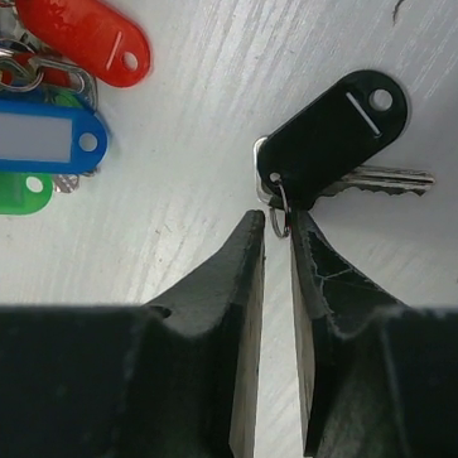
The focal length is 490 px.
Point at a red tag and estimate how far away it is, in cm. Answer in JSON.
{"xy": [61, 13], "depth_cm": 15.0}
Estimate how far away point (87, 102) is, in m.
0.16
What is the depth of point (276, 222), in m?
0.16
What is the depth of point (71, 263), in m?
0.20
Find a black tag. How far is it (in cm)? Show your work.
Location: (357, 116)
Endpoints: (269, 188), (398, 85)
Size in the image = sqrt((398 - 269)**2 + (188 - 85)**2) = 165 px
Physical size ~ 4.8 cm
Distance = focal length * physical size / size in the image = 490 * 4.8 / 165 = 14.3 cm
